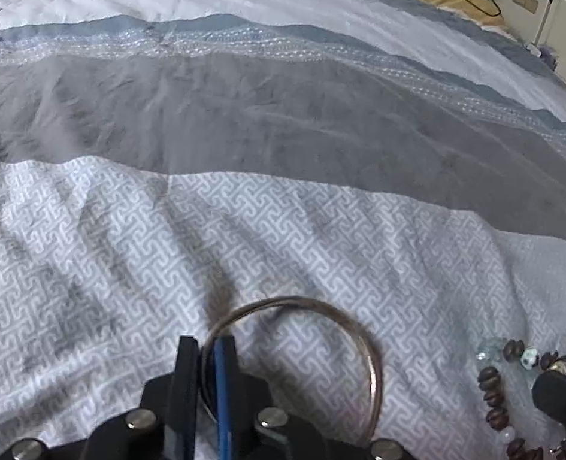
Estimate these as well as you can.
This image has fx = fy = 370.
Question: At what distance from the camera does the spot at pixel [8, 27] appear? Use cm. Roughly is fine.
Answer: I'd say 31 centimetres.

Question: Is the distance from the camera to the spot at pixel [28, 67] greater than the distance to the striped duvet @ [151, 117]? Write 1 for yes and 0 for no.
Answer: 1

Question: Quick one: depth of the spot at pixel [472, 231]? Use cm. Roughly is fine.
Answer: 19 centimetres.

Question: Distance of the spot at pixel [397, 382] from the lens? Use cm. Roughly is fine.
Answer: Roughly 13 centimetres from the viewpoint.

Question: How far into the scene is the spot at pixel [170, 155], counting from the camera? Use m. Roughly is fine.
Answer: Approximately 0.18 metres.

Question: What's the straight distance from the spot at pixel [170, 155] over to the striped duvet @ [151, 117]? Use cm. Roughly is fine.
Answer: My estimate is 4 centimetres.

